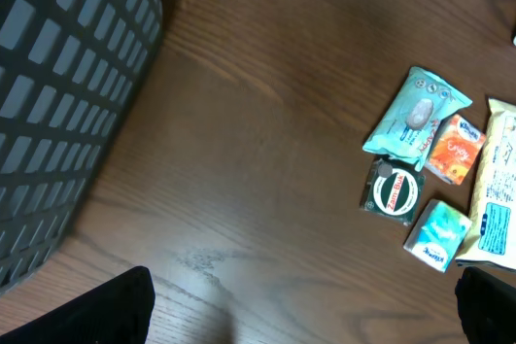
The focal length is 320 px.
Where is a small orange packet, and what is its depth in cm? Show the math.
Position in the image: (461, 140)
Edge pixels: (441, 176), (468, 123)
Size in pixels = √((468 − 441)² + (176 − 123)²) = 59 px
Actual size ≈ 7.4 cm
Depth = focal length × actual size ÷ size in pixels = 320 × 7.4 ÷ 59 = 40.1 cm
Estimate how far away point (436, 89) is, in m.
0.377
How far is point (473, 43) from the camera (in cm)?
42.1
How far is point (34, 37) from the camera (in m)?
0.173
